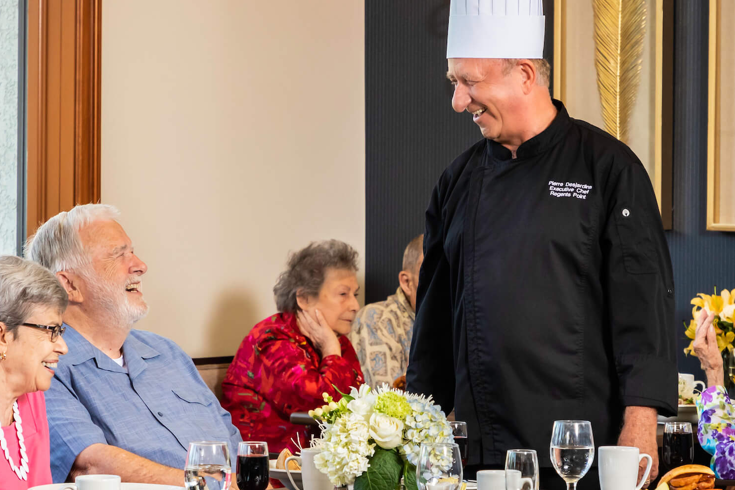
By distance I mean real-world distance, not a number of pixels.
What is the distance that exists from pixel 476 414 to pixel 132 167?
486cm

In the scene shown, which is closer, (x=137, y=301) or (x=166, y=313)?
(x=137, y=301)

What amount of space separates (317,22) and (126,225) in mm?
1847

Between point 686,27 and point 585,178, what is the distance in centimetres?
489

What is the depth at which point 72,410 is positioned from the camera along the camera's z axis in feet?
20.3

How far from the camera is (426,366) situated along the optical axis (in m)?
6.62

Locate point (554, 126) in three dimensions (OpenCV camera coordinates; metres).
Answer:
(0.43, -0.27, 6.22)

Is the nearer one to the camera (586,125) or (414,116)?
(586,125)

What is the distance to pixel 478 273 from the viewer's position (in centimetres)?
623

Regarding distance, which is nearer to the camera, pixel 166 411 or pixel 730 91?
pixel 166 411

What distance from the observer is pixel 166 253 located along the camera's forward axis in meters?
11.1

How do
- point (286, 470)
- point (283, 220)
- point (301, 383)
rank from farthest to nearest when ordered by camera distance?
point (283, 220) → point (301, 383) → point (286, 470)

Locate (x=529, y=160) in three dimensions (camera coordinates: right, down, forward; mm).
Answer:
(377, -196, 6248)

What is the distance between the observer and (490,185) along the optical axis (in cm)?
634

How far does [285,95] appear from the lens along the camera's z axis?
12053 mm

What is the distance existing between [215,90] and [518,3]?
5153 mm

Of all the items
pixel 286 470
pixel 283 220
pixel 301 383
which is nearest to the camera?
pixel 286 470

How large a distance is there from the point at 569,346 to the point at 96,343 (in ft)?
4.07

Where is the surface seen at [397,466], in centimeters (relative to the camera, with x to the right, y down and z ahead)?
(5, 40, 485)

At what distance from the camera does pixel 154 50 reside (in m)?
11.0

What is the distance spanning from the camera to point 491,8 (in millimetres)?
6392

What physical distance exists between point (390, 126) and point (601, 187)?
6.44m

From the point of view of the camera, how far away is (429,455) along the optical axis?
15.0 feet
